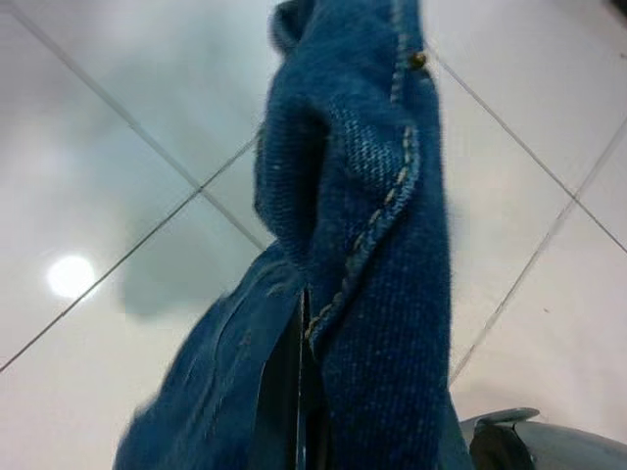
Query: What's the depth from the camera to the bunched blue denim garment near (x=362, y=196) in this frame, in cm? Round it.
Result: around 7 cm
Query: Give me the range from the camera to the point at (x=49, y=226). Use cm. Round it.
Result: around 66 cm
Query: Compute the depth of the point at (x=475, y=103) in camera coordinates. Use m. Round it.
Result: around 0.93 m
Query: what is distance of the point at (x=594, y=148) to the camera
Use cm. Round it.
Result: around 101 cm
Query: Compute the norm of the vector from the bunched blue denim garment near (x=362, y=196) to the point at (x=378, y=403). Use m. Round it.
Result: around 0.04 m
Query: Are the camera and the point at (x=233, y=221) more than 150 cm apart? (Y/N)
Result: N
